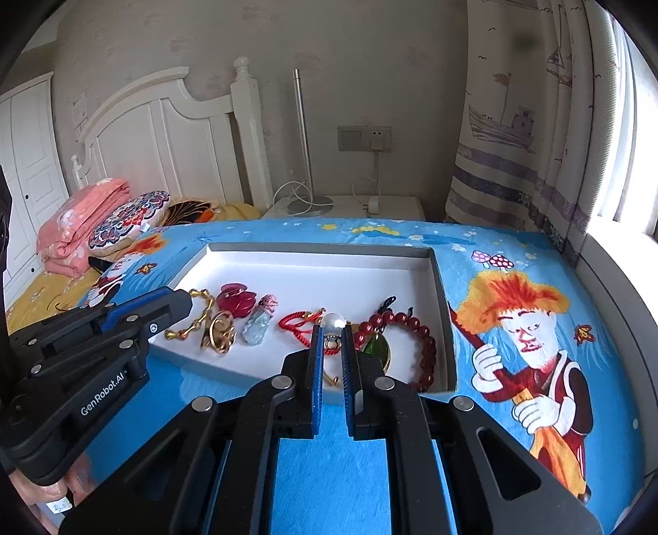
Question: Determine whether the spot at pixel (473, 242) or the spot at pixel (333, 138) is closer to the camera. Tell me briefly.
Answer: The spot at pixel (473, 242), I think.

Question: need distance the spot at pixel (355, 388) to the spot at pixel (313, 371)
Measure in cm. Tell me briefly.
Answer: About 1.7 cm.

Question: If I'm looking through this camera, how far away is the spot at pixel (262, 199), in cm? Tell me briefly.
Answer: Maybe 89.9 cm.

